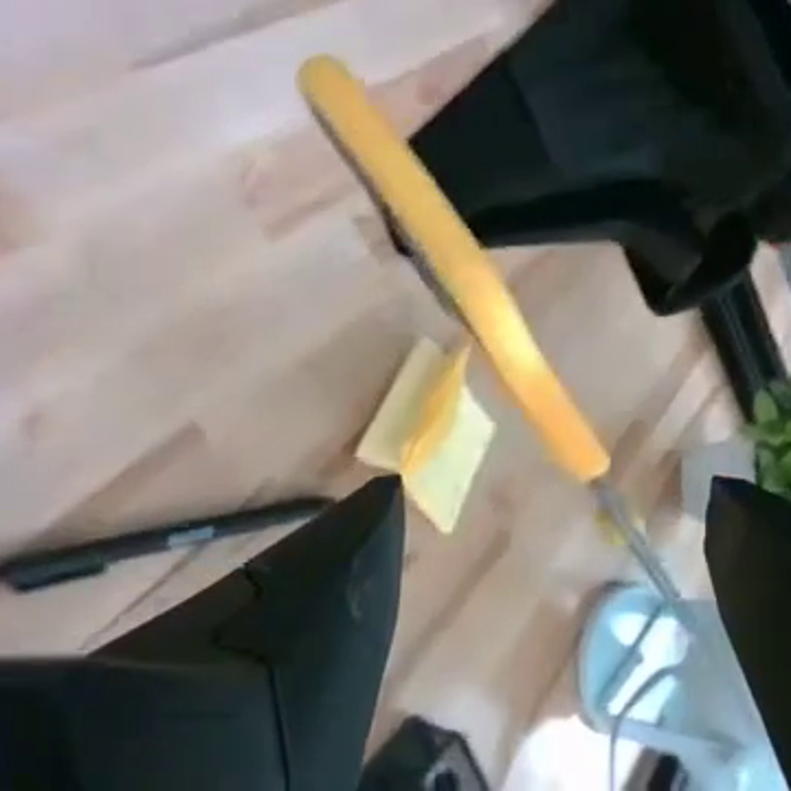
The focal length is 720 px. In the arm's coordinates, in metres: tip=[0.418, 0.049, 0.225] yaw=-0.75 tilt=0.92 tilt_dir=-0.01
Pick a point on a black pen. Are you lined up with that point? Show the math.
Black pen: pixel (45, 567)
Where the gripper would land if it went straight down: (107, 523)
Offset right in the picture ≈ -0.022 m
Offset up in the picture ≈ -0.016 m
Picture right, in the arm's axes = (cos(yaw), sin(yaw)) = (cos(-0.75), sin(-0.75)) = (0.732, -0.682)
Picture up, in the arm's axes = (-sin(yaw), cos(yaw)) = (0.682, 0.732)
Move = offset right * picture right + offset up * picture up = -0.022 * (0.732, -0.682) + (-0.016) * (0.682, 0.732) = (-0.027, 0.003) m
New position = tip + move = (0.418, 0.049) + (-0.027, 0.003) = (0.391, 0.052) m
Length of the move = sqrt((-0.027)^2 + 0.003^2) = 0.027 m
Lined up (within 0.02 m)? 0.027 >= 0.02, so no
